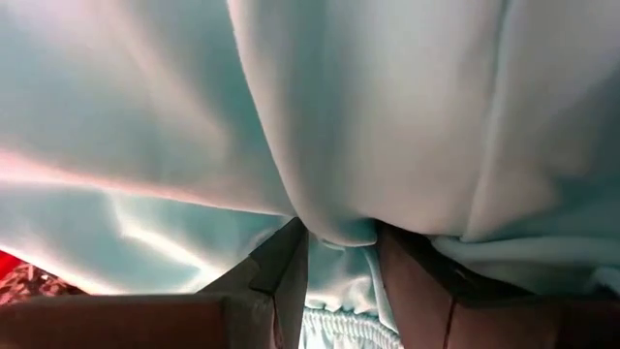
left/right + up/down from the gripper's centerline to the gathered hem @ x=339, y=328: left 0.0 inches, down 1.4 inches
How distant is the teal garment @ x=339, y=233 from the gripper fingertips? ~0.4 inches
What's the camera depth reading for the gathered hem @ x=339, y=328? ~4.5 inches
